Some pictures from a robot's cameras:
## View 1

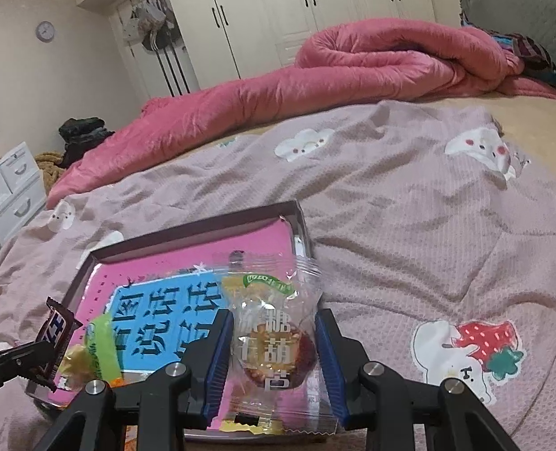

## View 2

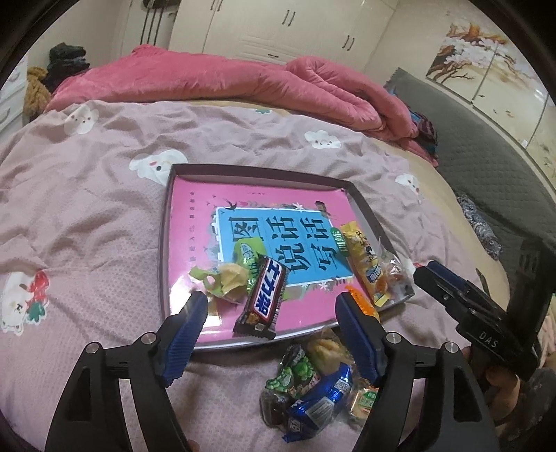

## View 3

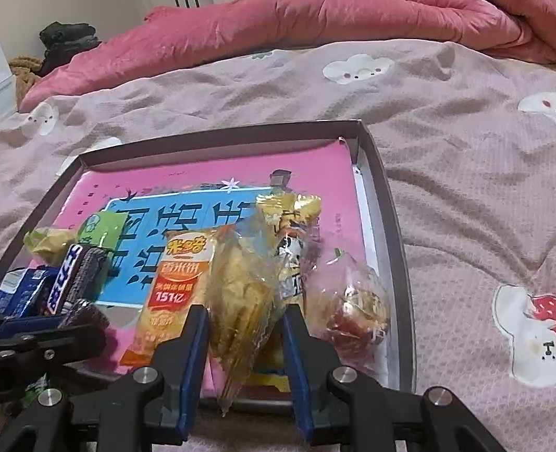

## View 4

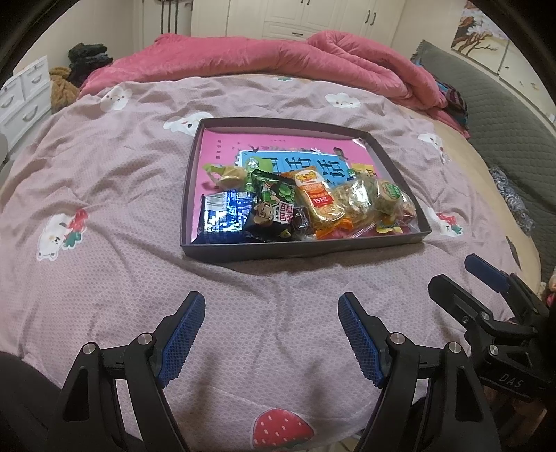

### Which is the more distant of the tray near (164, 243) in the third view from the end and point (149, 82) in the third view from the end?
The farther one is point (149, 82) in the third view from the end.

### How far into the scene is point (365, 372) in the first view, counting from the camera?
Point (365, 372) in the first view sits about 71 millimeters away.

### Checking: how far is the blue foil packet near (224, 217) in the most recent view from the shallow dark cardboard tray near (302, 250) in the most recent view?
Looks like 79 millimeters.

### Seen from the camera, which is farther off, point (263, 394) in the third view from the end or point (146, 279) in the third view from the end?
It's point (146, 279) in the third view from the end.

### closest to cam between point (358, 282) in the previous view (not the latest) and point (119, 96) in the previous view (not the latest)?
Point (358, 282) in the previous view (not the latest).

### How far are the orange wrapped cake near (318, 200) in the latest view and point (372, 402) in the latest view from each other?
approx 219 millimeters

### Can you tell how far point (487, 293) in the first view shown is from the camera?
Maybe 172 millimeters.

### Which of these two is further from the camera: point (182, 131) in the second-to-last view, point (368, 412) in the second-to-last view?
Point (182, 131) in the second-to-last view.

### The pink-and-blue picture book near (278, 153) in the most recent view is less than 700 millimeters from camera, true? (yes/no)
yes

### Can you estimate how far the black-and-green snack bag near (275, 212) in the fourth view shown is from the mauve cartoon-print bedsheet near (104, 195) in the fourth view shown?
They're about 231 millimeters apart.

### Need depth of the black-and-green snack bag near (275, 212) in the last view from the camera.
The depth is 186 millimeters.

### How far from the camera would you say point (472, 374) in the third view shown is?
Around 127 millimeters.

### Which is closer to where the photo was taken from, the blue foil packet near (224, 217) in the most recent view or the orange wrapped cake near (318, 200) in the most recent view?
The blue foil packet, I think.

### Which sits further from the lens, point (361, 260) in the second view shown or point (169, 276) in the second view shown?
My answer is point (361, 260) in the second view shown.

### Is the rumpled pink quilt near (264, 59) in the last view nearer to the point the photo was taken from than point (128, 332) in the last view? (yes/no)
no

